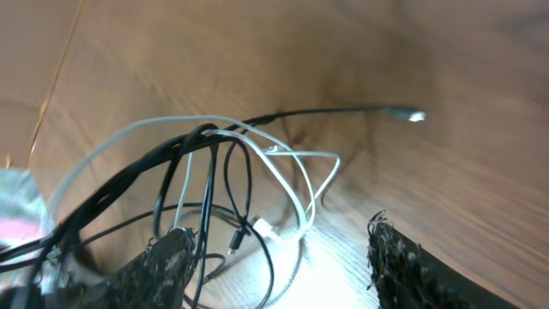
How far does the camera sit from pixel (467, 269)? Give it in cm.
23.7cm from the camera.
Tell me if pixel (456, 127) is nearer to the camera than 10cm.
no
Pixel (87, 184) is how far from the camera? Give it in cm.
Approximately 62.9cm.
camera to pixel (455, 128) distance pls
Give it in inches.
Estimated at 9.9in.
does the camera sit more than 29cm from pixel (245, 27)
yes
